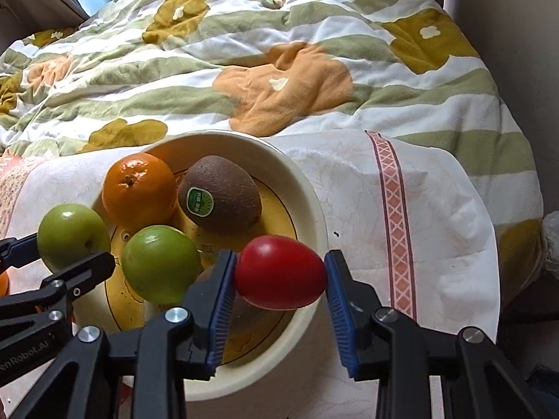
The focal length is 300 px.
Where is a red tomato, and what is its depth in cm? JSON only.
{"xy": [279, 273], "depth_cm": 10.1}
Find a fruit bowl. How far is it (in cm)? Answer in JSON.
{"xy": [290, 203], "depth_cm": 20.7}
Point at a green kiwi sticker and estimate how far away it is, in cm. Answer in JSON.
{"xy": [199, 199], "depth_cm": 18.7}
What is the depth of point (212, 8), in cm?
67.7
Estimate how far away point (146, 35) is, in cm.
76.0
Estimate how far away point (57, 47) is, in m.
0.919
